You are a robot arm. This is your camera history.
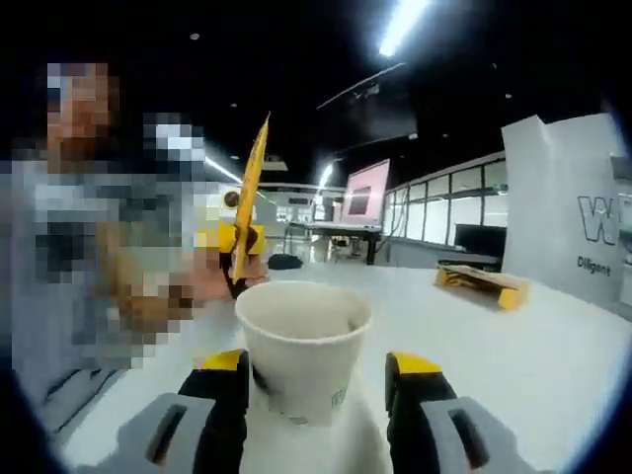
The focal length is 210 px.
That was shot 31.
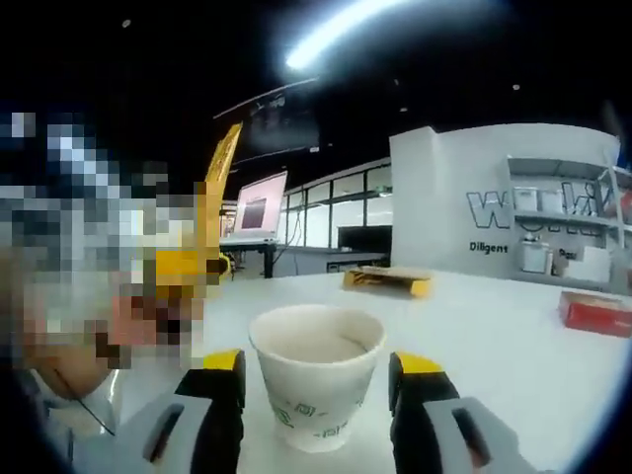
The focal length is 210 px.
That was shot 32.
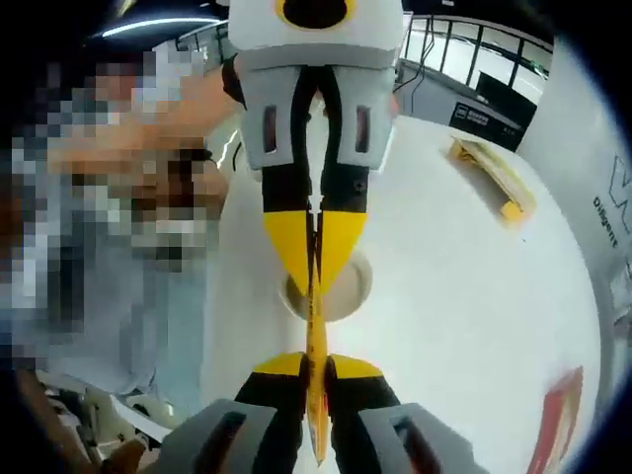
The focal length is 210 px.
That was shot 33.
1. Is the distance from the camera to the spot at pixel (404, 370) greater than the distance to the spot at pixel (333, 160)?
yes
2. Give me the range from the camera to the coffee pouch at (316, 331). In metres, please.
about 0.11m
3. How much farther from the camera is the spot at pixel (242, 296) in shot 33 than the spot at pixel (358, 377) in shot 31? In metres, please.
0.08m
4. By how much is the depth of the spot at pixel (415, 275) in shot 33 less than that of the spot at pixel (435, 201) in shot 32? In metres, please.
2.06m
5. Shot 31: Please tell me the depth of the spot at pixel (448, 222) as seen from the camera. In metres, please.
about 3.87m
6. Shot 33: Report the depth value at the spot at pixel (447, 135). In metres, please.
about 0.47m
